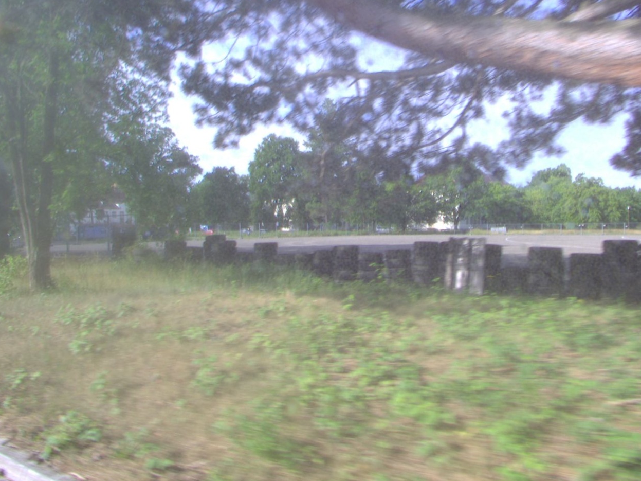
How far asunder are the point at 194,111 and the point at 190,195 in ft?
16.9

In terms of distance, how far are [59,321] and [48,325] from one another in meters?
0.20

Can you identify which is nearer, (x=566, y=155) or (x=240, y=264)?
(x=566, y=155)

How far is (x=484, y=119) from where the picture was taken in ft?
33.7

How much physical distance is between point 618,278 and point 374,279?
16.4ft

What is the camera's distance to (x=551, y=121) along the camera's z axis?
28.9 feet

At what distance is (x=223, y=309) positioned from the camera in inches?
300

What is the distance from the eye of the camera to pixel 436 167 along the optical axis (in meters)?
10.9

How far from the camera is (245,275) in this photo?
38.8 ft

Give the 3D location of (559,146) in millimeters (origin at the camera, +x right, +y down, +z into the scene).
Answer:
(4488, -1691, 9080)

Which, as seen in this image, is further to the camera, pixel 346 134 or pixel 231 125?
pixel 231 125

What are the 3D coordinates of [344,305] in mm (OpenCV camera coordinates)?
(374, 933, 7567)

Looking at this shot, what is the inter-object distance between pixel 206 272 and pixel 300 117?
15.6ft

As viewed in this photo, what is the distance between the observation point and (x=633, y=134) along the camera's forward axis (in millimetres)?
10198

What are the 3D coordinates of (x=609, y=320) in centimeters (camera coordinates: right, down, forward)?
(373, 100, 622)

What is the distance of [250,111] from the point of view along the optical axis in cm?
1029

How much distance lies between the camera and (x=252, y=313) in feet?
24.3

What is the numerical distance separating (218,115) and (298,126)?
6.25 feet

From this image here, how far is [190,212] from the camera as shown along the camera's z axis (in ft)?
49.6

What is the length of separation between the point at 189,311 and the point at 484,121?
6.84m

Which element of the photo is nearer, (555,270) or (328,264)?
(555,270)

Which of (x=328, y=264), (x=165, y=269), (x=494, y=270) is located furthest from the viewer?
(x=165, y=269)

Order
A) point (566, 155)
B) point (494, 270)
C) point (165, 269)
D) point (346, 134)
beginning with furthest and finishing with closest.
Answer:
point (165, 269) > point (494, 270) > point (566, 155) > point (346, 134)
